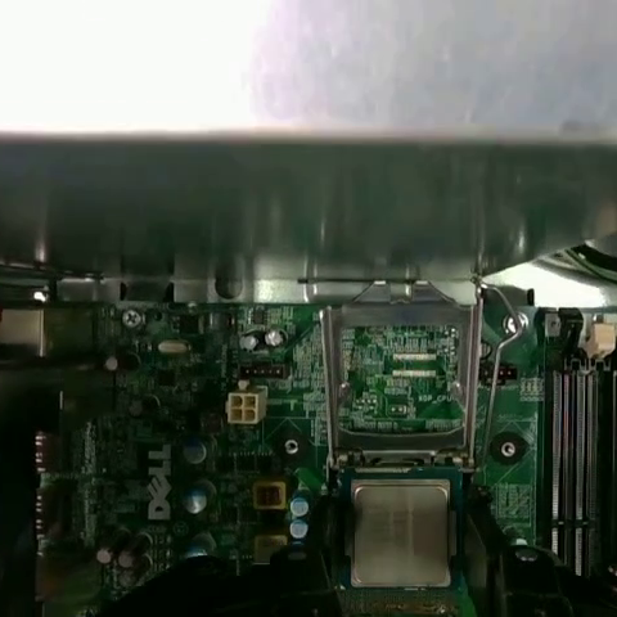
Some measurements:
<question>how wide the cpu at (x=400, y=535) is?</question>
<answer>29 millimeters, roughly.</answer>
